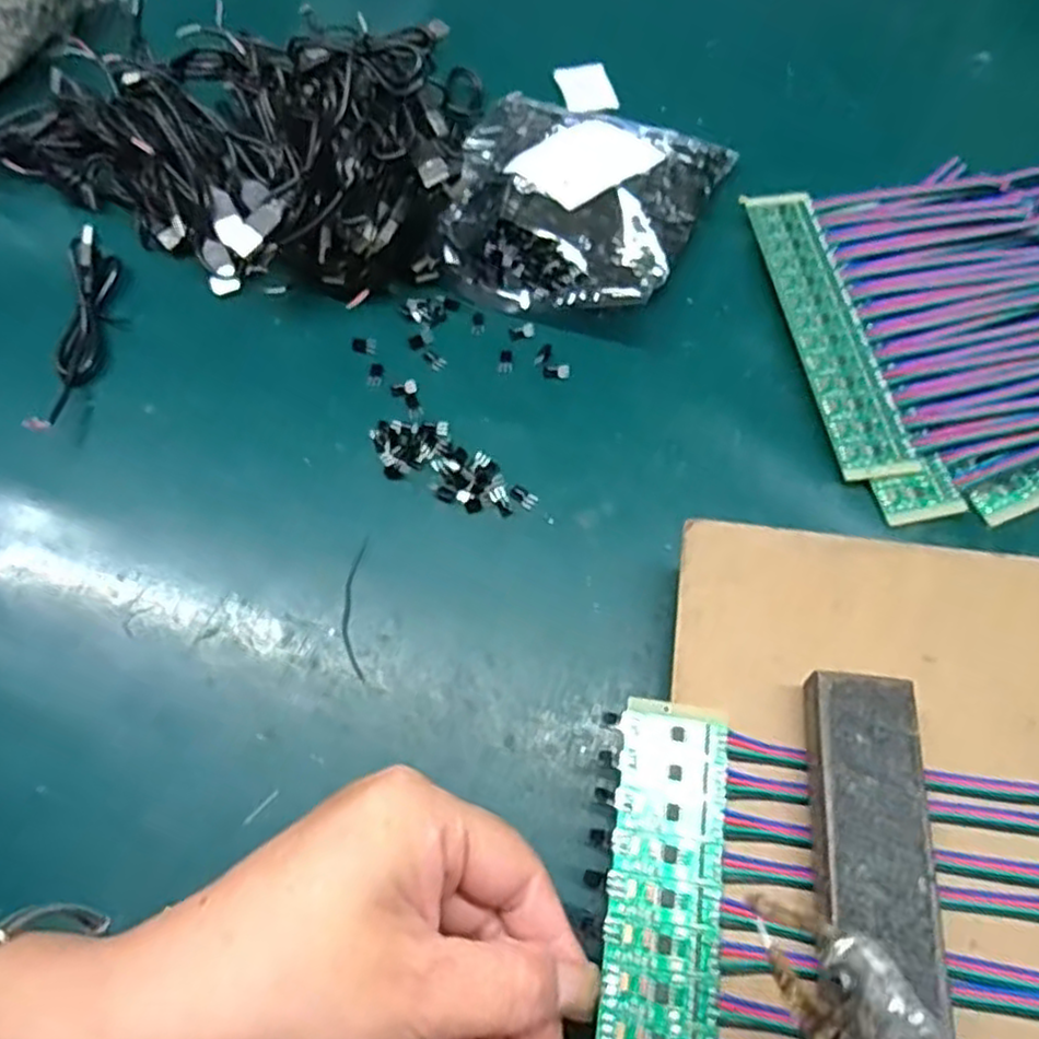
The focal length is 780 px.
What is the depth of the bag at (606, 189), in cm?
40.0
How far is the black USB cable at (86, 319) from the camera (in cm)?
38.5
